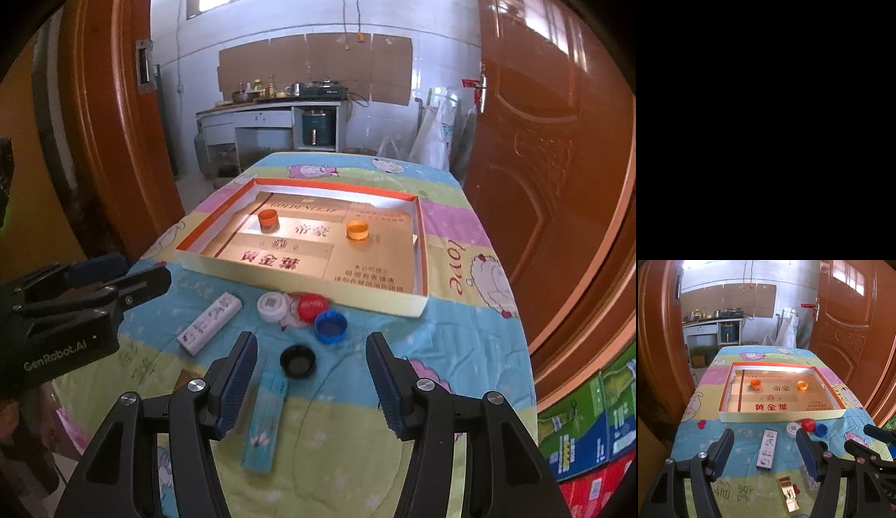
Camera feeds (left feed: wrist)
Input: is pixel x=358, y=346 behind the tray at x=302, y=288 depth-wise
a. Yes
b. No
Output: b
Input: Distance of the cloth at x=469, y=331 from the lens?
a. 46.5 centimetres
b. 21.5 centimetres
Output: b
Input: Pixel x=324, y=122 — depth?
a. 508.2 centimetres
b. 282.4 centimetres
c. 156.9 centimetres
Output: c
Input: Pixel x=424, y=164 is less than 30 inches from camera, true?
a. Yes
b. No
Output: b
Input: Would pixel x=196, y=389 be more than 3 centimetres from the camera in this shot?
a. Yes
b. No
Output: a
